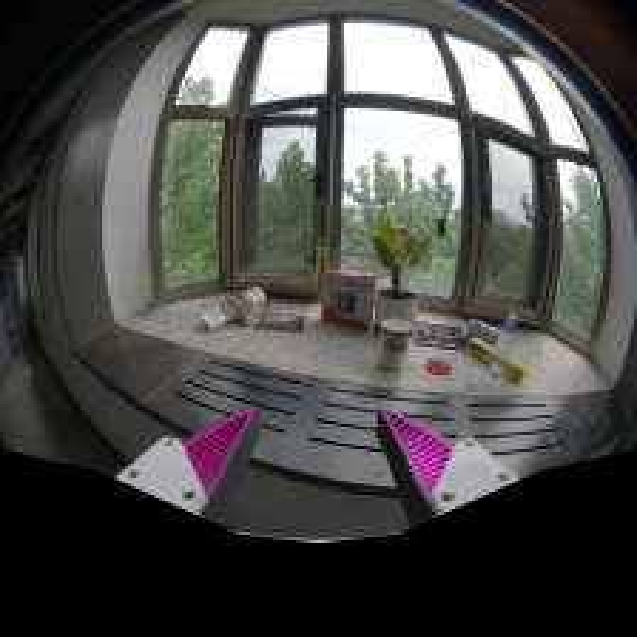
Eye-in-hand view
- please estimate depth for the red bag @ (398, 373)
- Not in view.
- How far away from the viewer does the pale stone sill @ (328, 356) sit?
- 767 mm.
- So is the slatted panel @ (300, 419) further from the camera than 980 mm, would you say?
- No.
- What is the depth value of the surface at (328, 132)?
- 956 mm.
